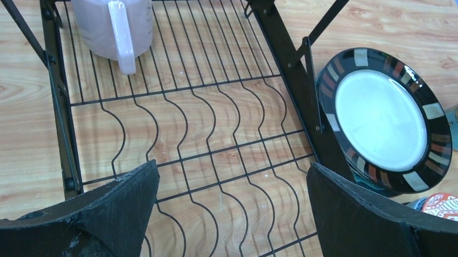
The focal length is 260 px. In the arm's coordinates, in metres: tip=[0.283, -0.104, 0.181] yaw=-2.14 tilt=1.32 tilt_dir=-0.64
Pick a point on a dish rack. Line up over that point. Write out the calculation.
Dish rack: at (214, 113)
Spot straight below the gripper: (195, 209)
Offset right in the picture: about 0.016 m
Offset up in the picture: about 0.127 m
Picture right, in the arm's axes = (cos(yaw), sin(yaw)) = (cos(-2.14), sin(-2.14)) = (-0.539, -0.842)
Picture up, in the arm's axes = (-sin(yaw), cos(yaw)) = (0.842, -0.539)
Move = offset right * picture right + offset up * picture up = 0.016 * (-0.539, -0.842) + 0.127 * (0.842, -0.539) = (0.098, -0.082) m
Target = tip + move = (0.283, -0.104) + (0.098, -0.082) = (0.381, -0.186) m
Length of the move = sqrt(0.098^2 + (-0.082)^2) = 0.128 m
Lined up already (within 0.02 m)? 0.128 >= 0.02, so no
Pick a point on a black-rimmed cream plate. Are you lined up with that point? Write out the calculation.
Black-rimmed cream plate: at (382, 108)
Spot straight below the gripper: (195, 209)
Offset right in the picture: about 0.266 m
Offset up in the picture: about 0.154 m
Picture right, in the arm's axes = (cos(yaw), sin(yaw)) = (cos(-2.14), sin(-2.14)) = (-0.539, -0.842)
Picture up, in the arm's axes = (-sin(yaw), cos(yaw)) = (0.842, -0.539)
Move = offset right * picture right + offset up * picture up = 0.266 * (-0.539, -0.842) + 0.154 * (0.842, -0.539) = (-0.014, -0.307) m
Target = tip + move = (0.283, -0.104) + (-0.014, -0.307) = (0.269, -0.411) m
Length of the move = sqrt((-0.014)^2 + (-0.307)^2) = 0.307 m
Lined up (within 0.02 m)? 0.307 >= 0.02, so no
